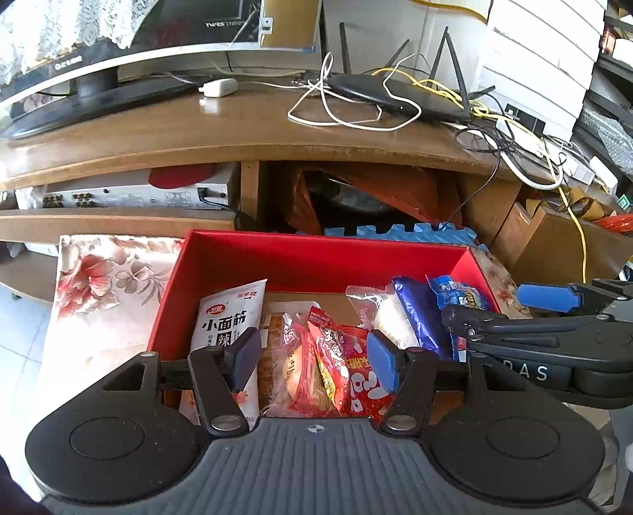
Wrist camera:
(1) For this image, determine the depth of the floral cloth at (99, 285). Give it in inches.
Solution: 11
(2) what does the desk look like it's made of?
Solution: it looks like it's made of brown wood.
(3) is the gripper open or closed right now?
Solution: it's open
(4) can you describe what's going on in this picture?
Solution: a black gripper is reaching toward an open red box holding several packaged snacks. behind it is a cluttered wooden desk with a monitor stand, a black router and a tangle of white and yellow cables. a floral cloth lies under the box.
